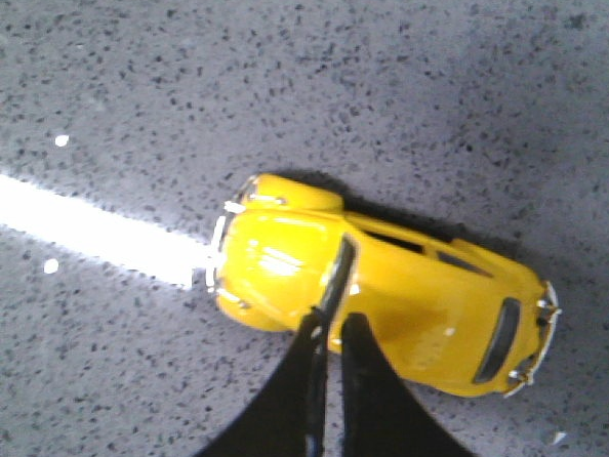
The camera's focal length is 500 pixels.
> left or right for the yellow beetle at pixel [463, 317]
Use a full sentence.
To bring the tool in line with the yellow beetle at pixel [463, 317], nudge it right.
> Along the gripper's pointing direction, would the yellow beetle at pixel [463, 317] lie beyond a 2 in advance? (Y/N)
N
